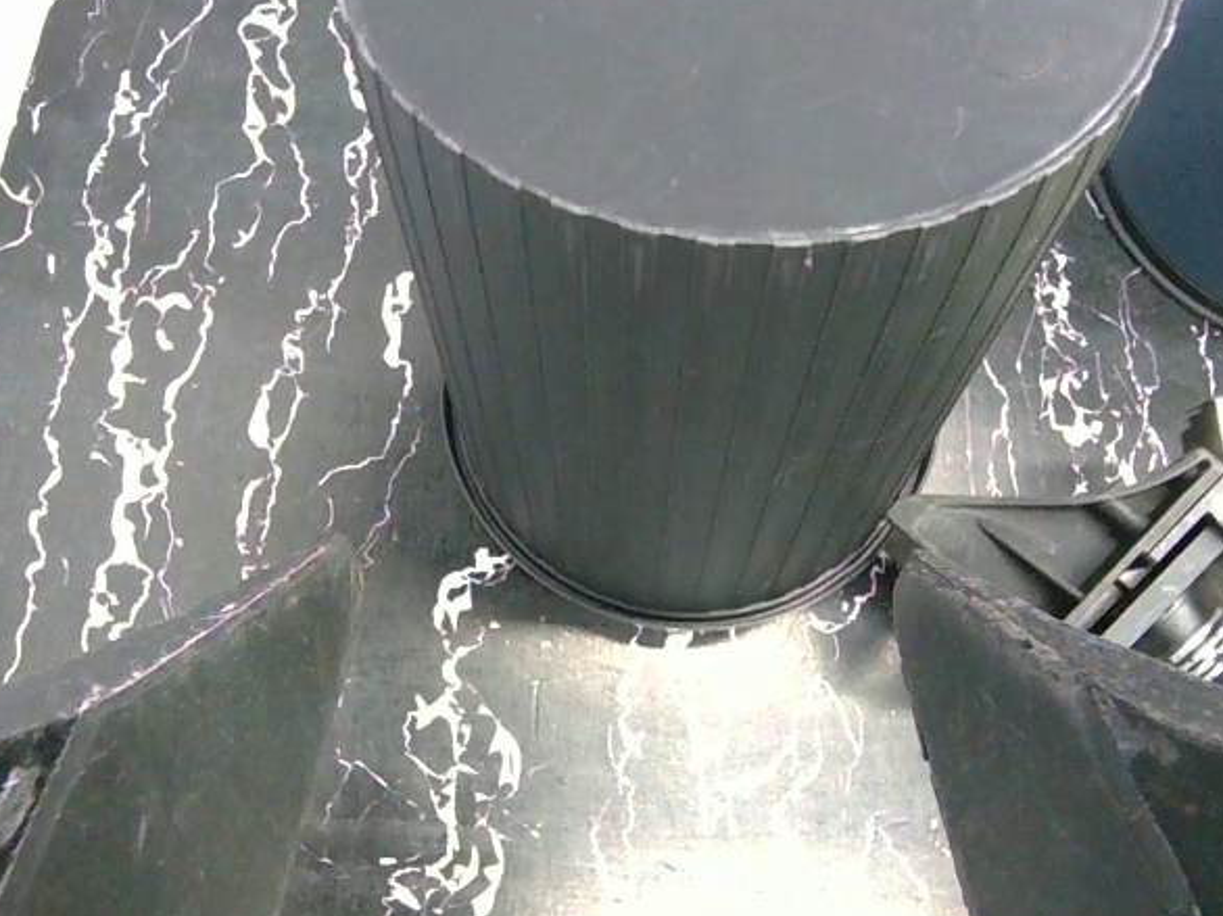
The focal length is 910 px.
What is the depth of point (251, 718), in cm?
10.4
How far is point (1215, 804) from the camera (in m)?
0.07
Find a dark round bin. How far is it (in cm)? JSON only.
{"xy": [746, 147], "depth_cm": 16.4}
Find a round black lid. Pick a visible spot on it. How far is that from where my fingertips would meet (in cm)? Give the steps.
Where the fingertips would meet: at (622, 563), depth ~ 14.9 cm
Round black lid: at (733, 90), depth ~ 16.7 cm
Forward = object depth - fingertip depth = 16.7 - 14.9 = 1.8 cm
Right of the fingertips ~ 2.0 cm
Down from the fingertips ~ -8.5 cm
Straight-line distance = sqrt(forward**2 + right**2 + down**2) = sqrt(1.8**2 + 2.0**2 + (-8.5)**2) = 8.9 cm
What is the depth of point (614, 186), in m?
0.16
